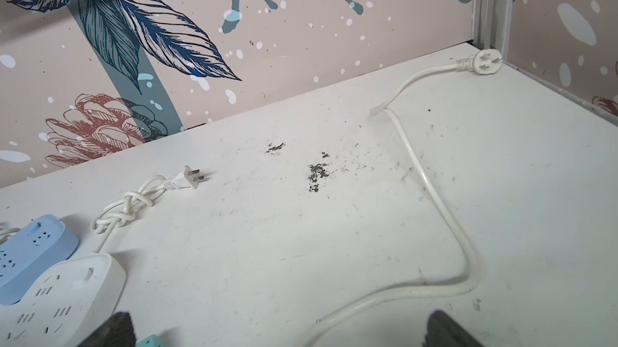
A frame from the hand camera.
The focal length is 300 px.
Would shoving the white square socket block near (68,302) leftward bring it closer to the middle of the picture?
A) yes
B) no
B
Going by the picture, should the white square socket block near (68,302) be shifted left or right to make it more off-centre?
A) right
B) left
B
